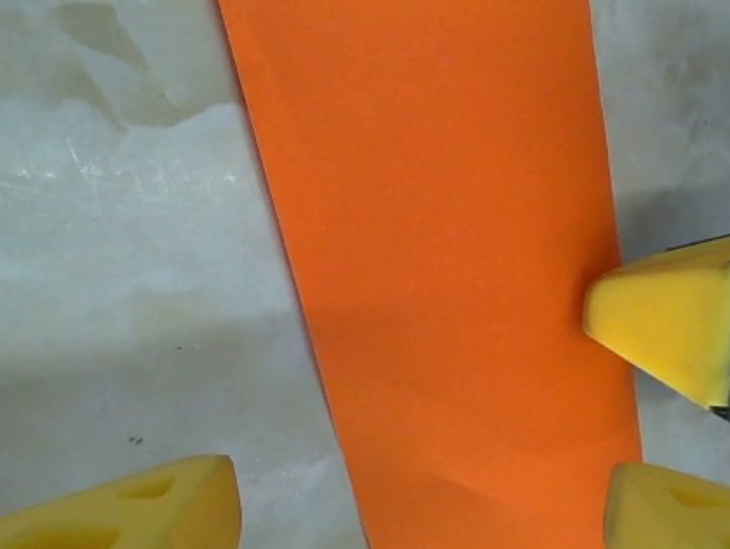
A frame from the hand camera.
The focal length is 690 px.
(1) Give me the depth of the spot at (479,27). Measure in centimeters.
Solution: The spot at (479,27) sits about 15.6 cm away.
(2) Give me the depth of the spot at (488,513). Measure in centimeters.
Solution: The spot at (488,513) sits about 18.1 cm away.
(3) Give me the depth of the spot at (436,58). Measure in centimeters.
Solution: The spot at (436,58) sits about 15.1 cm away.
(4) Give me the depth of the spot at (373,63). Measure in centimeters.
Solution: The spot at (373,63) sits about 14.3 cm away.
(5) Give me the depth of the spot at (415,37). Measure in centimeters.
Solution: The spot at (415,37) sits about 14.8 cm away.
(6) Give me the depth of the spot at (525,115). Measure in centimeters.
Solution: The spot at (525,115) sits about 16.6 cm away.
